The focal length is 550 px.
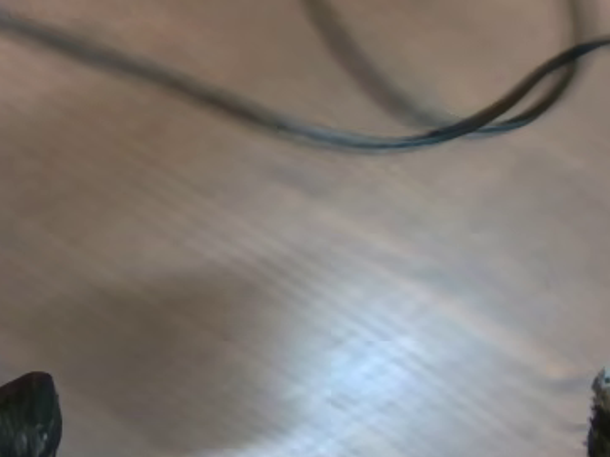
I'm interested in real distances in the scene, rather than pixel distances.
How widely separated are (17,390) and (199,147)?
16.3cm

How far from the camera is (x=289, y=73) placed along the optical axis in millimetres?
249

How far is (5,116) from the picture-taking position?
0.735ft

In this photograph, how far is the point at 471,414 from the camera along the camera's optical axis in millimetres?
245

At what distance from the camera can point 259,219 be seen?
0.24 metres

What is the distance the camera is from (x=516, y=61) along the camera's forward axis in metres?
0.27

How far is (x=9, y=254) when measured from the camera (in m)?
0.22

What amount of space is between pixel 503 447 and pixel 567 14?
22.5 cm

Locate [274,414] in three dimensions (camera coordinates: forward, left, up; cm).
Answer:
(22.9, 1.2, -7.7)

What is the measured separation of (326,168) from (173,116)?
0.230 ft

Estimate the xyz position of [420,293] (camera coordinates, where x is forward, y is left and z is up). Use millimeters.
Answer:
(248, -53, -29)

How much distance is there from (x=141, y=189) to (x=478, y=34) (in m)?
0.18

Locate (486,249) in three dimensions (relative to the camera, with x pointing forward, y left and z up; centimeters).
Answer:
(25.7, -8.7, -1.0)

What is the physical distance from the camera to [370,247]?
0.25 metres

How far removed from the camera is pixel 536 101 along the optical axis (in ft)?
0.90

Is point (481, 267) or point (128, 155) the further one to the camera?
point (481, 267)

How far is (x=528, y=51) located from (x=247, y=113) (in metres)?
0.15

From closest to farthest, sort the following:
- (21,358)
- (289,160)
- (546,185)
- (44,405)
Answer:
(44,405) < (21,358) < (289,160) < (546,185)

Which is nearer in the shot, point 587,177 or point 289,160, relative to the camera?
point 289,160

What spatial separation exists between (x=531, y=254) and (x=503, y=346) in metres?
0.05

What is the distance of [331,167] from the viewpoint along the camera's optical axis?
24.8 centimetres

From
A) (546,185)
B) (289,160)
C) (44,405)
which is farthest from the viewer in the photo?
(546,185)
